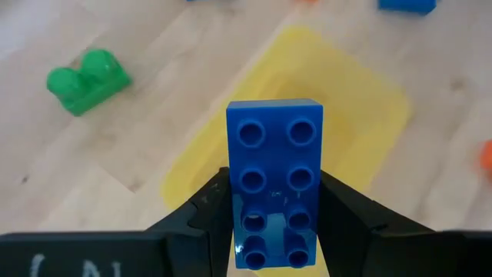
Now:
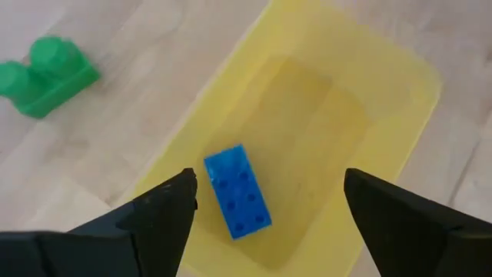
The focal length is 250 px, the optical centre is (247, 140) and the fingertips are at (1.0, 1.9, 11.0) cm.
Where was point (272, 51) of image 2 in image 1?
[278, 71]
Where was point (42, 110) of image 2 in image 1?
[82, 108]
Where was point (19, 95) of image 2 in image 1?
[68, 94]
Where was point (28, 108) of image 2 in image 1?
[72, 105]
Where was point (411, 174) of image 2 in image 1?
[388, 178]
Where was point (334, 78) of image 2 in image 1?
[327, 96]
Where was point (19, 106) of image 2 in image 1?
[65, 104]
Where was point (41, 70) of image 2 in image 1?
[88, 75]
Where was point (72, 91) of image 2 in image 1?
[108, 94]
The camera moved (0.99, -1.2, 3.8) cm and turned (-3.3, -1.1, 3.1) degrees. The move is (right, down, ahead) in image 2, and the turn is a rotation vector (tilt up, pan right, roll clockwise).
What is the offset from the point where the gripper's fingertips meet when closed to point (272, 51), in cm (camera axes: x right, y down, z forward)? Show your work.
In image 1: (278, 71)
Lens distortion: small
Without the rotation = (278, 71) rotated by (3.3, 1.1, -3.1) degrees = (279, 53)
Shift in x = 279 - 272 = 7 px, too small to triangulate
Depth ~ 23.2 cm
Right of the camera = (x - centre x) * depth / focal length = (272 - 247) * 23.2 / 250 = 2.3 cm
Down from the camera = (y - centre y) * depth / focal length = (51 - 140) * 23.2 / 250 = -8.3 cm
From the fingertips = (right, down, depth) - fingertips = (2.3, -8.3, 23.2) - (1.0, 1.9, 11.0) = (1.3, -10.2, 12.2) cm
Between the fingers? no
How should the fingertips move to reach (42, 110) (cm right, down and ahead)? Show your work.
In image 1: (82, 108)
Lens distortion: small
Without the rotation = (82, 108) rotated by (3.3, 1.1, -3.1) degrees = (86, 103)
Shift in x = 86 - 42 = 44 px
Pixels from centre = 86 - 247 = -161 px
Depth = (focal length * move right - pixels from centre * move ahead) / shift = (250 * 0.99 - (-161) * 3.8) / 44 = (247.5 - (-611.8)) / 44 = 859.3 / 44 = 19.5 cm
Right of the camera ~ -16.3 cm
Down from the camera ~ -2.4 cm
From the fingertips = (right, down, depth) - fingertips = (-16.3, -2.4, 19.5) - (1.0, 1.9, 11.0) = (-17.3, -4.3, 8.5) cm
Between the fingers? no
